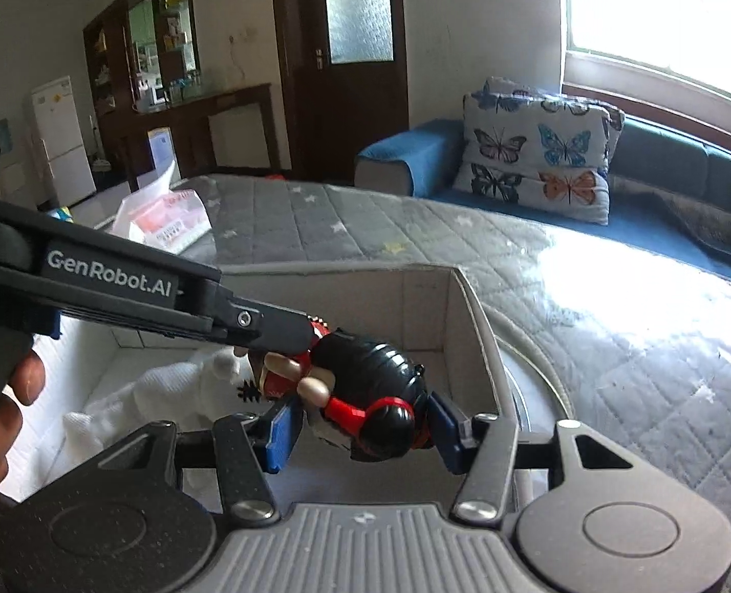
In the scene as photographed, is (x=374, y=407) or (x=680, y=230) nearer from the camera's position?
(x=374, y=407)

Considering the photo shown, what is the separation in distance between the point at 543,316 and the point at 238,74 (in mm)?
2673

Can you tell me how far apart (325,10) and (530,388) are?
8.505ft

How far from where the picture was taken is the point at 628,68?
1508 millimetres

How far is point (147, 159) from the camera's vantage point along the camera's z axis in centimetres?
322.7

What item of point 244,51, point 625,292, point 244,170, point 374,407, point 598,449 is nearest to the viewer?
point 598,449

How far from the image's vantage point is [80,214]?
10.005 feet

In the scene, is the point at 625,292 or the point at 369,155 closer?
the point at 625,292

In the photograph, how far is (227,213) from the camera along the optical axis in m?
0.51

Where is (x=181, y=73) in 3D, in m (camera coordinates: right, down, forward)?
(-1.570, -1.932, 2.581)

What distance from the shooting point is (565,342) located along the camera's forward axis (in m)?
0.26

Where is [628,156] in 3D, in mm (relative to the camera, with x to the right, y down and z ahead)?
(1106, -599, 1243)

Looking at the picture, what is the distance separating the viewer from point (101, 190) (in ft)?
10.83

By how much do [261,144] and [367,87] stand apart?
85.5 cm

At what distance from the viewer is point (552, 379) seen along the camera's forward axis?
0.24 meters

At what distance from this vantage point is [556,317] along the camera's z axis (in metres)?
0.29

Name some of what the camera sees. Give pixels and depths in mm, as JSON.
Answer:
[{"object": "box", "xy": [457, 311], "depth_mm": 225}, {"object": "white cloth toy", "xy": [160, 393], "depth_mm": 192}]

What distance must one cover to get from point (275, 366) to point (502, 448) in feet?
0.34
